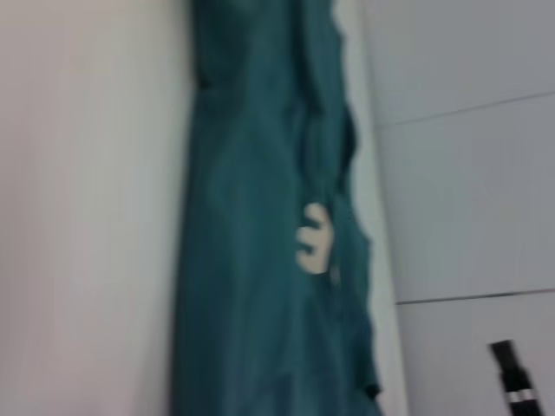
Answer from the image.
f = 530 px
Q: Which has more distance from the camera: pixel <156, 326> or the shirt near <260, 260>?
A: shirt near <260, 260>
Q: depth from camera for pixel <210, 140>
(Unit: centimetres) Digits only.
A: 25.4
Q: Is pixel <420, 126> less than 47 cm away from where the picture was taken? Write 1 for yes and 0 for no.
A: 0
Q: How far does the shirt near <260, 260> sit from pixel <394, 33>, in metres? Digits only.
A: 1.043
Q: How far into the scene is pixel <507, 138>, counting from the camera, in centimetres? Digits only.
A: 102.4
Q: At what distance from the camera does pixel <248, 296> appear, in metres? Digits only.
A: 0.261
